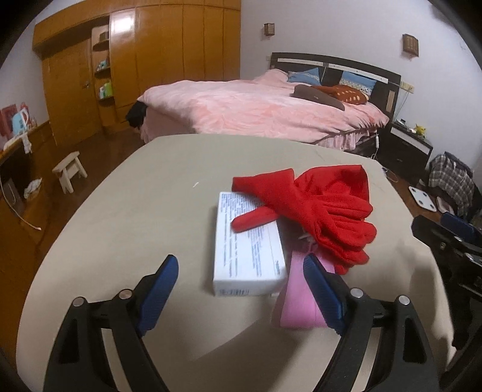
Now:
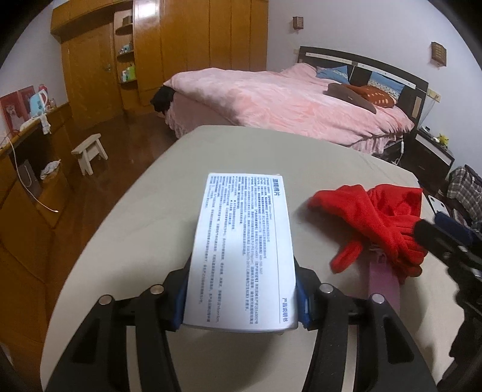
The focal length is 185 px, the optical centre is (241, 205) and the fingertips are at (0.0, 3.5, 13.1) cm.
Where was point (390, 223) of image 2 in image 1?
[314, 201]
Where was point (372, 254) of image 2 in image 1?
[302, 242]
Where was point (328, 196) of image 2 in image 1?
[243, 180]
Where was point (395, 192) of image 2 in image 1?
[327, 171]
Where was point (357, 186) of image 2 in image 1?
[286, 170]
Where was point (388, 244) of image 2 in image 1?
[306, 220]
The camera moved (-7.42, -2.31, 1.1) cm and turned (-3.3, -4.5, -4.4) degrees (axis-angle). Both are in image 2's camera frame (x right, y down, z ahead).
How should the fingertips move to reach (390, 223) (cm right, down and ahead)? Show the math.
In image 1: (314, 201)
Lens distortion: too large to triangulate
Estimated depth ~ 14.7 cm
Right of the camera ~ 15.8 cm
Down from the camera ~ 1.9 cm
From the fingertips = (right, down, depth) - fingertips = (15.8, 1.9, 14.7) - (0.0, 3.5, 13.1) = (15.8, -1.6, 1.6) cm
Between the fingers? no
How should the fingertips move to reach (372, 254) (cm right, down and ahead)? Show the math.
In image 1: (302, 242)
Lens distortion: too large to triangulate
Estimated depth ~ 17.3 cm
Right of the camera ~ 15.6 cm
Down from the camera ~ 5.8 cm
From the fingertips = (right, down, depth) - fingertips = (15.6, 5.8, 17.3) - (0.0, 3.5, 13.1) = (15.6, 2.3, 4.2) cm
Between the fingers? no
